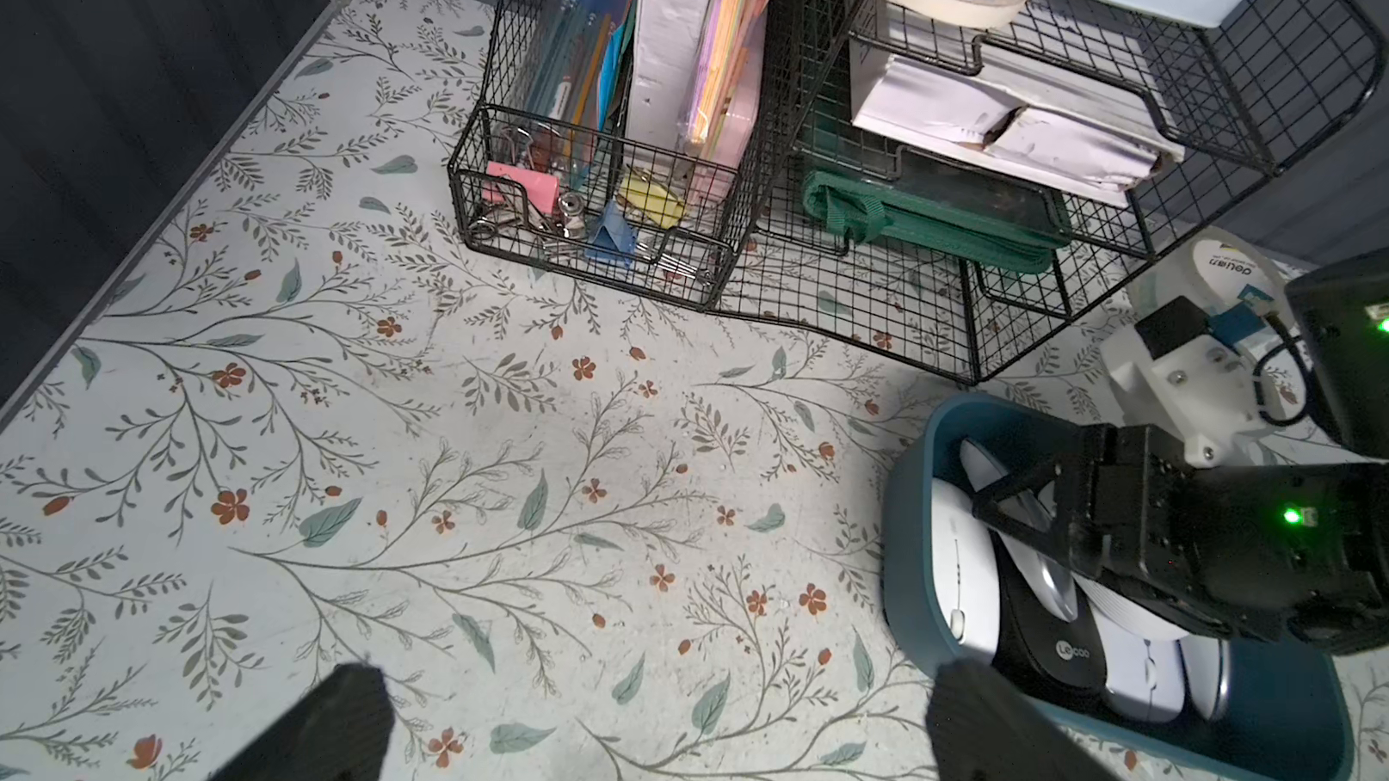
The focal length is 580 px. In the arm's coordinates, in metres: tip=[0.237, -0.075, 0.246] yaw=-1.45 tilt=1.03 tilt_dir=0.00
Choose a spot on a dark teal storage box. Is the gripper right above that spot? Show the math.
Dark teal storage box: at (1280, 740)
Spot straight below the gripper: (558, 721)
Offset right in the image ≈ 0.399 m
Offset up in the image ≈ -0.007 m
Image right, in the arm's axes = (cos(yaw), sin(yaw)) = (cos(-1.45), sin(-1.45)) = (0.121, -0.993)
Image up, in the arm's axes = (-sin(yaw), cos(yaw)) = (0.993, 0.121)
Move = offset right × image right + offset up × image up = 0.399 × (0.121, -0.993) + (-0.007) × (0.993, 0.121) = (0.041, -0.397) m
Target = tip + move = (0.237, -0.075) + (0.041, -0.397) = (0.278, -0.472) m
Distance to move = √(0.041² + (-0.397)²) = 0.399 m
Lined up (within 0.02 m)? 0.399 ≥ 0.02, so no
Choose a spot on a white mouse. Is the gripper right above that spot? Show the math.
White mouse: at (1143, 665)
Spot straight below the gripper: (558, 721)
Offset right in the image ≈ 0.339 m
Offset up in the image ≈ 0.027 m
Image right, in the arm's axes = (cos(yaw), sin(yaw)) = (cos(-1.45), sin(-1.45)) = (0.121, -0.993)
Image up, in the arm's axes = (-sin(yaw), cos(yaw)) = (0.993, 0.121)
Move = offset right × image right + offset up × image up = 0.339 × (0.121, -0.993) + 0.027 × (0.993, 0.121) = (0.068, -0.333) m
Target = tip + move = (0.237, -0.075) + (0.068, -0.333) = (0.305, -0.408) m
Distance to move = √(0.068² + (-0.333)²) = 0.340 m
Lined up (within 0.02 m)? 0.340 ≥ 0.02, so no
